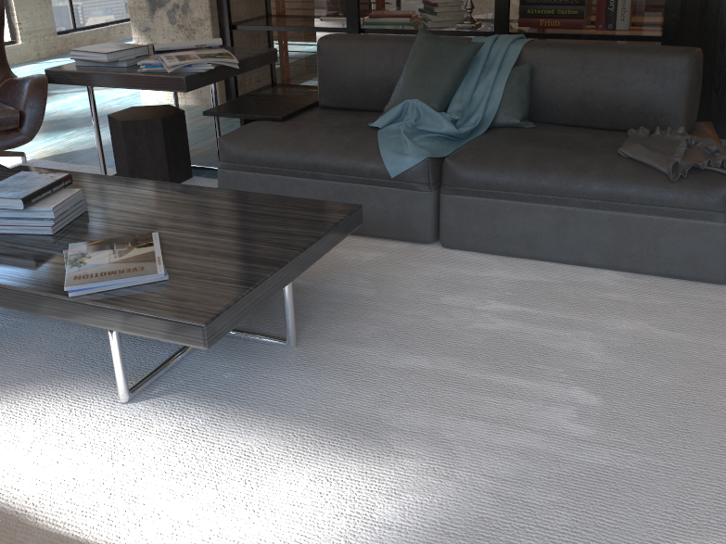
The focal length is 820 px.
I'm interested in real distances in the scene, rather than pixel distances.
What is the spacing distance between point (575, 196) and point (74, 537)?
191 centimetres

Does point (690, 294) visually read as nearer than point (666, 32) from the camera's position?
Yes

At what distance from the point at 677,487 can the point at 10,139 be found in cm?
318

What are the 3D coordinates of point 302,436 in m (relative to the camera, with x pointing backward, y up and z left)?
(-2.07, -0.41, 0.15)

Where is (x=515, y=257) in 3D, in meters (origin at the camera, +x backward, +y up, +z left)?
(-3.02, 0.06, -0.56)

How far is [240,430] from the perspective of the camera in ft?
6.88

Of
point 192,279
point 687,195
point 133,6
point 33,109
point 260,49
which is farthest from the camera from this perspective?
point 133,6

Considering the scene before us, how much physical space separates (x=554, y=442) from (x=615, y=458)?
146 mm

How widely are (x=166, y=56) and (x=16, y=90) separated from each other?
0.79 metres

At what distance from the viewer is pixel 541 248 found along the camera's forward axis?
2961mm

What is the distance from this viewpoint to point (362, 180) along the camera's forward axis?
10.4 ft

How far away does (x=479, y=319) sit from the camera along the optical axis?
2.59m

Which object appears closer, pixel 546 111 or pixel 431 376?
pixel 431 376

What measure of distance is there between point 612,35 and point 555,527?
345cm

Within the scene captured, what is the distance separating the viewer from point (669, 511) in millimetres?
1767

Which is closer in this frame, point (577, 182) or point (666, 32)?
point (577, 182)

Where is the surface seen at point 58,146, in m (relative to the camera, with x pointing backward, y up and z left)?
(-4.77, 0.73, 1.76)

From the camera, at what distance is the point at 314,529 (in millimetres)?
1758

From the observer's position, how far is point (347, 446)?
2.02 metres

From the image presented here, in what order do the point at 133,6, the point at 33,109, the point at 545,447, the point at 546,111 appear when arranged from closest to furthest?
the point at 545,447 → the point at 546,111 → the point at 33,109 → the point at 133,6

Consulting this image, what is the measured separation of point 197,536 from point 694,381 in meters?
1.35

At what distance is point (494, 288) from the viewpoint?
110 inches

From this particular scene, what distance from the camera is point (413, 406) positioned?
2169 millimetres
